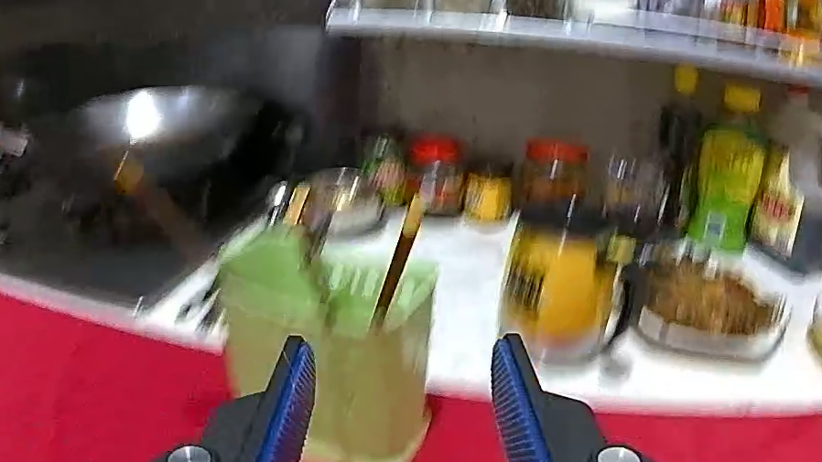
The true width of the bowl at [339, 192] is 0.102 m.
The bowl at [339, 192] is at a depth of 0.790 m.
